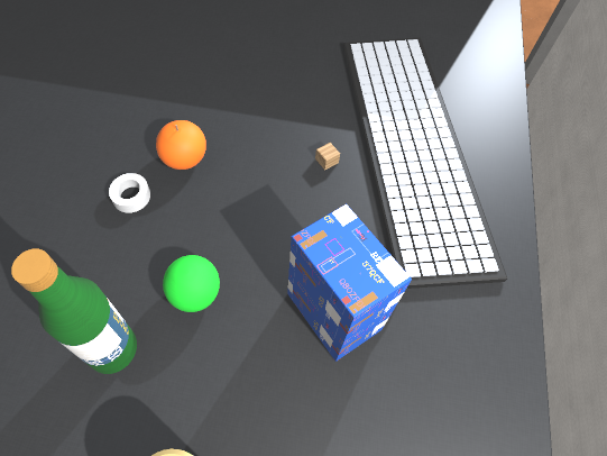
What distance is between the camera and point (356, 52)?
2.656 feet

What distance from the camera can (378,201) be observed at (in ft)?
2.261

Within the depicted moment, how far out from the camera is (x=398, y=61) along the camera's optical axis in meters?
0.803

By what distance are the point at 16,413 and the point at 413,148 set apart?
598mm

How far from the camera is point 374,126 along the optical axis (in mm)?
735

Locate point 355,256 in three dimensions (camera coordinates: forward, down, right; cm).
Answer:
(48.0, 2.6, 4.8)

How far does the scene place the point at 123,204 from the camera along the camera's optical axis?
0.647 meters

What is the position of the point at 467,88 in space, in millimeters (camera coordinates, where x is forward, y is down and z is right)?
(803, -221, 258)

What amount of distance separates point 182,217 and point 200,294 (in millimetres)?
148

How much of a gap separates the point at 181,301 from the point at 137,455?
0.164 meters

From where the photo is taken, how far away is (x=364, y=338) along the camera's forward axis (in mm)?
577

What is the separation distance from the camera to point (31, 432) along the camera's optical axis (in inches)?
20.74

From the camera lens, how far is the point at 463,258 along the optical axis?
2.107 ft

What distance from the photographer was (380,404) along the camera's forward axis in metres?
0.567

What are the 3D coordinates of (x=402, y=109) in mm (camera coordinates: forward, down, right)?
(755, -178, 147)
